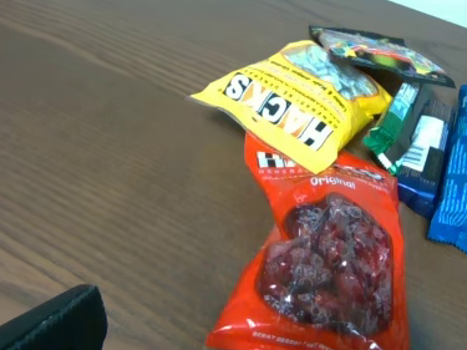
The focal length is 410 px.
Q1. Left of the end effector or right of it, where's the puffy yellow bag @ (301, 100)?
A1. right

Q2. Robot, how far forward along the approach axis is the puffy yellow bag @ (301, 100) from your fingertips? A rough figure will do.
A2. approximately 21 centimetres

